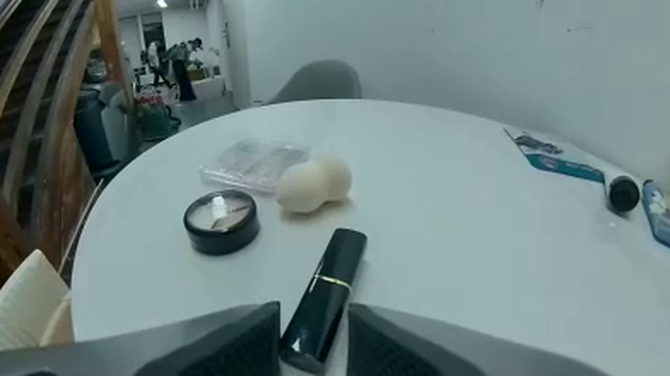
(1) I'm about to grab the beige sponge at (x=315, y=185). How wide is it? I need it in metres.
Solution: 0.034 metres
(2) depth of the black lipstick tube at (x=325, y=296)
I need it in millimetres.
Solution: 114 millimetres
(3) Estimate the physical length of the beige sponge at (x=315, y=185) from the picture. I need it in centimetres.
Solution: 5.6 centimetres
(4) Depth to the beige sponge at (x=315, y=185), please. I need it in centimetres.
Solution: 17.8 centimetres
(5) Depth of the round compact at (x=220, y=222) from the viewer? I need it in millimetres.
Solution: 158 millimetres
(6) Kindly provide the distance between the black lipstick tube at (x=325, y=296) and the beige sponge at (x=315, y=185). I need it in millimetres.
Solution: 82 millimetres
